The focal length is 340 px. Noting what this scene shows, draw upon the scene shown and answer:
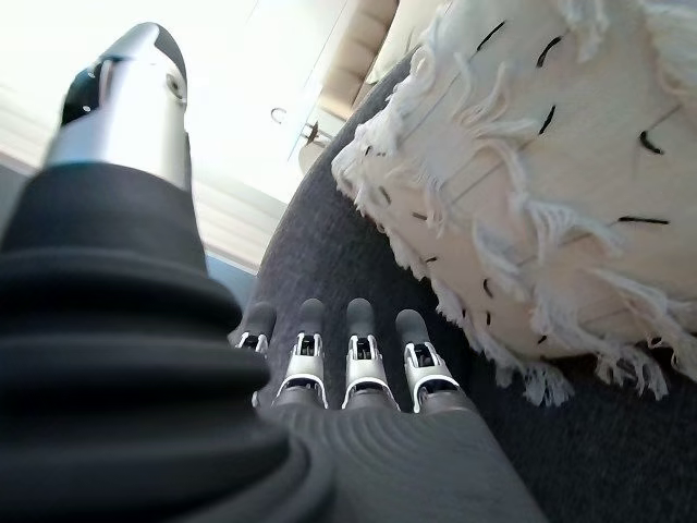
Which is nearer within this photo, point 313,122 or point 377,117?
point 377,117

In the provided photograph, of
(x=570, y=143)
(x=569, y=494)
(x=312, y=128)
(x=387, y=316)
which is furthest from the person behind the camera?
(x=312, y=128)

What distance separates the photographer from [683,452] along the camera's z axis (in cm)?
29.0

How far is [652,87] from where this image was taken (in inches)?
8.90

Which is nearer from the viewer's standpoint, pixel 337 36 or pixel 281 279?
pixel 281 279

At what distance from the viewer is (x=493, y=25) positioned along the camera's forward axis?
0.891 ft

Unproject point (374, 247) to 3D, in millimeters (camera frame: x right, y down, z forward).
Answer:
(94, 6, 614)

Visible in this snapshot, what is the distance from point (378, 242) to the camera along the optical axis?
0.616 meters

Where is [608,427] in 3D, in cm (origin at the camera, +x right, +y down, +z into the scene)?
(29.0, 18.5, 35.3)

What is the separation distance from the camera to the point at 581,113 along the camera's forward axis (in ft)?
0.817

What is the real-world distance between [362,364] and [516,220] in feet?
0.742

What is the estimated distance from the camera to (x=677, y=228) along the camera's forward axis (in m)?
0.242

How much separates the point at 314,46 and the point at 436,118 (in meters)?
1.845

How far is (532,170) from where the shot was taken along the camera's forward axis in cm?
28.0

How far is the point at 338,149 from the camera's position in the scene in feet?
2.065

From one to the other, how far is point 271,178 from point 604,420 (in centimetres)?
155.0

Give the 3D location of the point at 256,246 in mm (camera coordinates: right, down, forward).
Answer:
(-315, 11, 1619)

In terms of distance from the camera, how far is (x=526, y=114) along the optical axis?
0.268 metres

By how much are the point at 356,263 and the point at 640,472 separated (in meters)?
0.411

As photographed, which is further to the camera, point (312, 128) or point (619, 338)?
point (312, 128)

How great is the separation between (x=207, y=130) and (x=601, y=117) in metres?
1.671

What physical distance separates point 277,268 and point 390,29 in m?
1.897

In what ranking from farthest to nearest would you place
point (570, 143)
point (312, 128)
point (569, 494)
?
point (312, 128) → point (569, 494) → point (570, 143)
